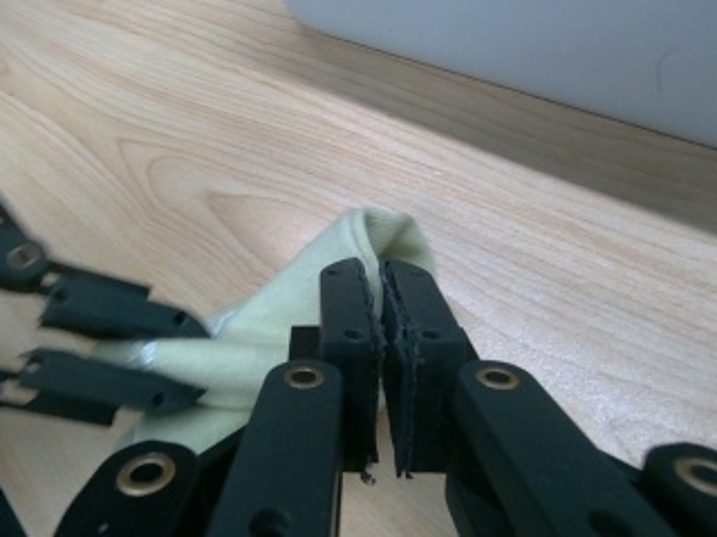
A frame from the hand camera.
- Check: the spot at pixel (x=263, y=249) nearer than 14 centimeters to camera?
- no
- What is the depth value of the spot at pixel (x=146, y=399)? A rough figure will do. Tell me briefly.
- 10 centimeters or so.
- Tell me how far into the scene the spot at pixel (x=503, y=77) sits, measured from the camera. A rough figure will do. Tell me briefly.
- Close to 16 centimeters.
